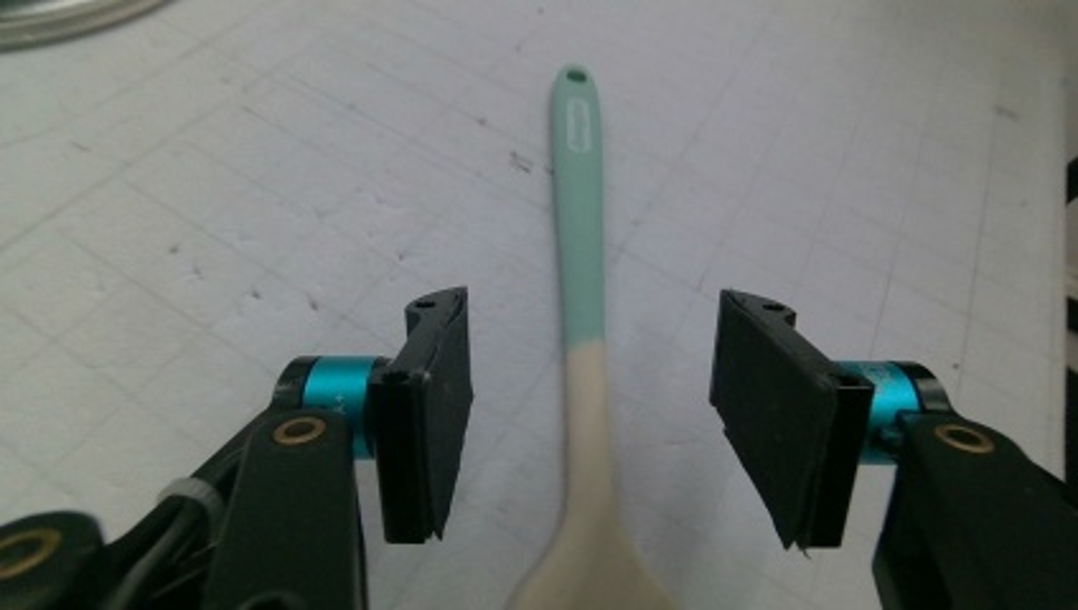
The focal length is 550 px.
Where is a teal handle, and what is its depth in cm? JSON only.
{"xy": [573, 105], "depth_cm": 17.6}
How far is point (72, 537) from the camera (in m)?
0.050
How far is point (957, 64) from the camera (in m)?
0.231
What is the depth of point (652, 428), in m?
0.129
